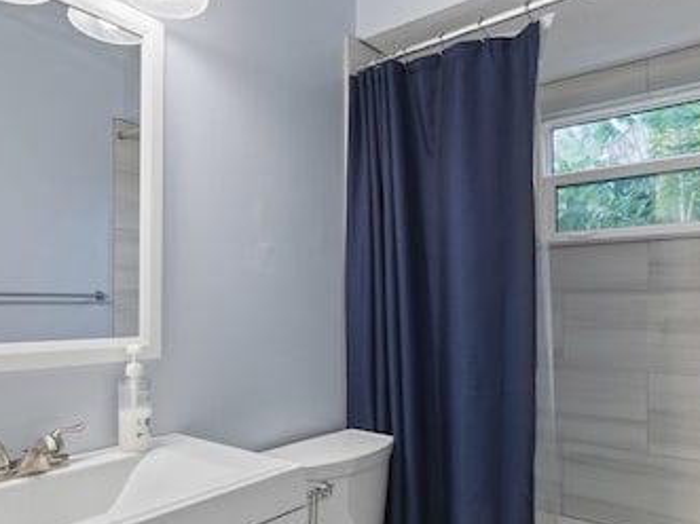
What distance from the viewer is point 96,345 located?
1.26 metres

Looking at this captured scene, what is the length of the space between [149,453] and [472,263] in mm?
1020

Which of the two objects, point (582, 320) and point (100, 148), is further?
point (582, 320)

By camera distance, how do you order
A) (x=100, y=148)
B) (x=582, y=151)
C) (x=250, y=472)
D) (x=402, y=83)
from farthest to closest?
(x=582, y=151) → (x=402, y=83) → (x=100, y=148) → (x=250, y=472)

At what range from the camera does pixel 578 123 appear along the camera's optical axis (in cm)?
238

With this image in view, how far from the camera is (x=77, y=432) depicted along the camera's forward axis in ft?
3.96

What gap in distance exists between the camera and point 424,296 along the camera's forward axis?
1858 mm

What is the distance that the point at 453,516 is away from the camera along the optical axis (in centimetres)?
167

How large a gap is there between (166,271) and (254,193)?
38cm

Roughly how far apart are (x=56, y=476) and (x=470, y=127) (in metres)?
1.42

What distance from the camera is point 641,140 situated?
7.31 feet

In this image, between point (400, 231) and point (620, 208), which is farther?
point (620, 208)

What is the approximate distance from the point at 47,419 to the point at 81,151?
60cm

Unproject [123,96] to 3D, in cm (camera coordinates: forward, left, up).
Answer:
(138, 54, 39)

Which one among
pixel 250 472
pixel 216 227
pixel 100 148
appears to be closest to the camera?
pixel 250 472

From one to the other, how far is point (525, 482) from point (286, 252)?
3.12 ft

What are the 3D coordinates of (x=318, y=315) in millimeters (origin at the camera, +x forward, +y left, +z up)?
(1881, 108, -182)

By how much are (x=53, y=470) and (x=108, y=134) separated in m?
0.75

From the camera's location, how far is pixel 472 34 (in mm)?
1948

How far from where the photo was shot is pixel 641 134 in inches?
87.9

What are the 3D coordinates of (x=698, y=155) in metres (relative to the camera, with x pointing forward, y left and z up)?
(2.08, -1.20, 0.36)

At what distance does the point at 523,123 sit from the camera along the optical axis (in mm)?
1668
